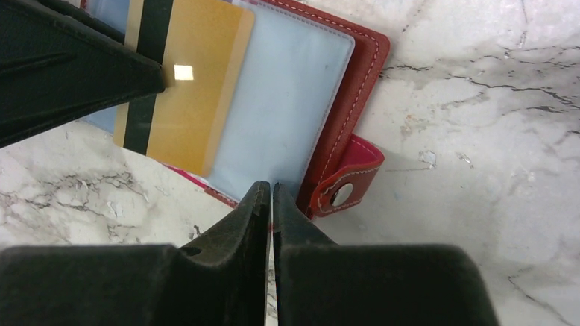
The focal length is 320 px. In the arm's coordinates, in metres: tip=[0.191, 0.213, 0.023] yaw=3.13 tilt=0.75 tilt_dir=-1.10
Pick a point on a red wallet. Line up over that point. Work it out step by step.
Red wallet: pixel (343, 178)
Going straight down, the gripper lands at: (282, 182)
Offset right in the picture ≈ 0.036 m
Offset up in the picture ≈ 0.013 m
Picture right, in the arm's axes = (cos(yaw), sin(yaw)) = (cos(3.13), sin(3.13)) = (-1.000, 0.012)
Picture up, in the arm's axes = (-sin(yaw), cos(yaw)) = (-0.012, -1.000)
Move = offset right × picture right + offset up × picture up = 0.036 × (-1.000, 0.012) + 0.013 × (-0.012, -1.000) = (-0.036, -0.013) m
New position = tip + move = (0.191, 0.213) + (-0.036, -0.013) = (0.155, 0.200) m
Distance to move = √((-0.036)² + (-0.013)²) = 0.038 m
Already lined up (within 0.02 m)? 0.038 ≥ 0.02, so no
